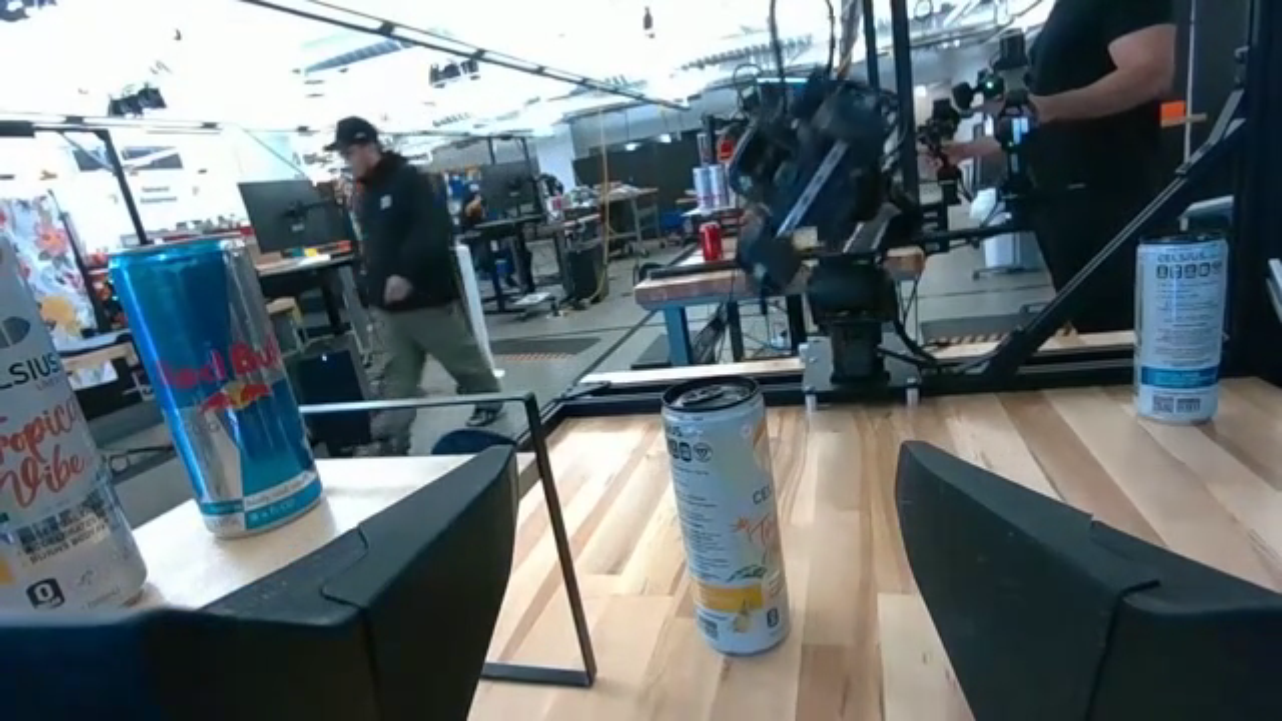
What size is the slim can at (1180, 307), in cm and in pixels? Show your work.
Physical size ≈ 16.3 cm
Edge pixels: (1178, 423), (1182, 235)
Size in pixels = √((1182 - 1178)² + (423 - 235)²) = 188 px
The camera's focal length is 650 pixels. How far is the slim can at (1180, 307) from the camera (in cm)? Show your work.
Distance from the camera = focal length × physical size / size in pixels = 650 × 16.3 / 188 = 56.4 cm
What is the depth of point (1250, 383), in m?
0.61
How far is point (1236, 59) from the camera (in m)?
0.60
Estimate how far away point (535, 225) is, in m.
5.31
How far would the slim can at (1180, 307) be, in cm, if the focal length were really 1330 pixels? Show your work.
Distance from the camera = focal length × physical size / size in pixels = 1330 × 16.3 / 188 = 115.3 cm
